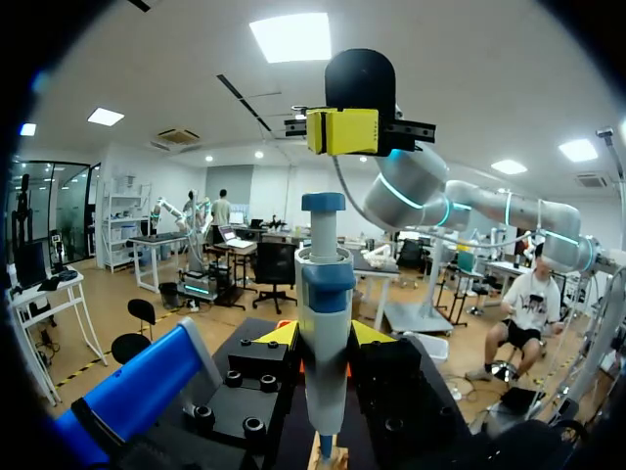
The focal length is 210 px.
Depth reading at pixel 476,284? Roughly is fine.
3.2 m.
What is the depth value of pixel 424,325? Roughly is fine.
2.0 m.
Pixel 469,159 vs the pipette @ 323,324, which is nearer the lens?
The pipette @ 323,324.
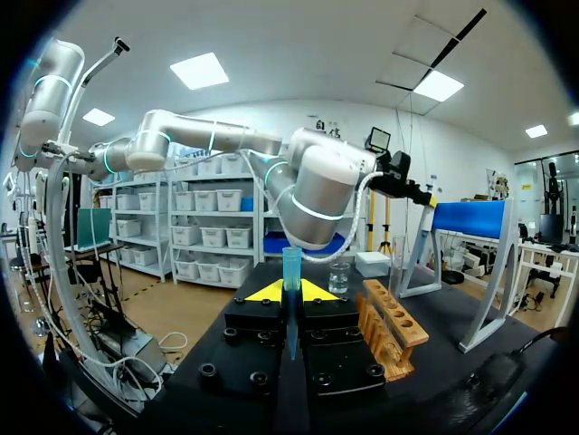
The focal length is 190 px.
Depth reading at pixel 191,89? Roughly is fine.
1.9 m.
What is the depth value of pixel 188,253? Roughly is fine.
2.4 m.
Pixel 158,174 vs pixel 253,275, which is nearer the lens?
Pixel 253,275.
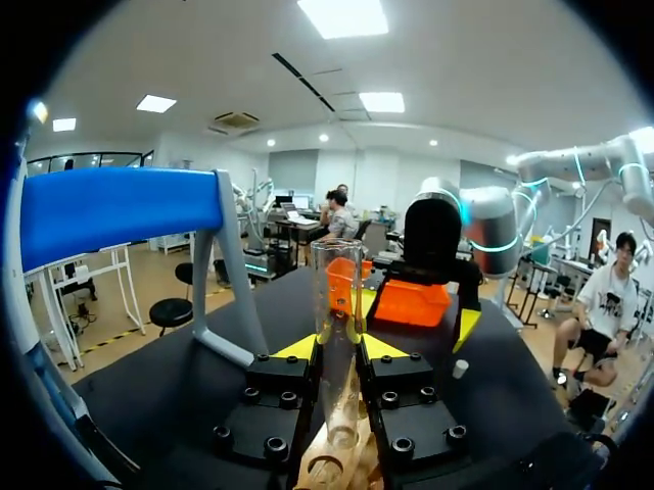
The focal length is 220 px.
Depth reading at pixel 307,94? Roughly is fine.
2.5 m.
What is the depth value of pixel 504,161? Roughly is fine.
3.5 m.
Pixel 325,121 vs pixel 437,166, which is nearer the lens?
Pixel 325,121.
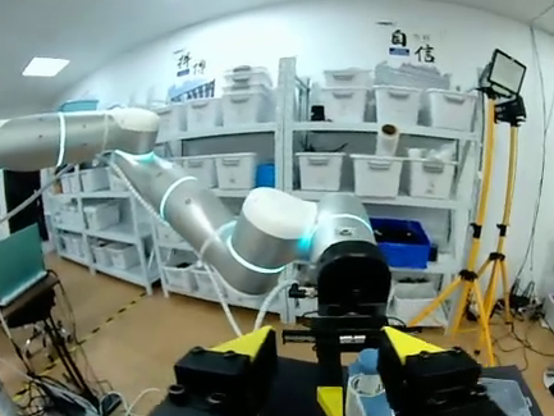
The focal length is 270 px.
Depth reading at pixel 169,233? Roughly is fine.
2.1 m.
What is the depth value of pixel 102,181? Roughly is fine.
2.5 m.
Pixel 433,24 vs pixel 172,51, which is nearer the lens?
Pixel 433,24.
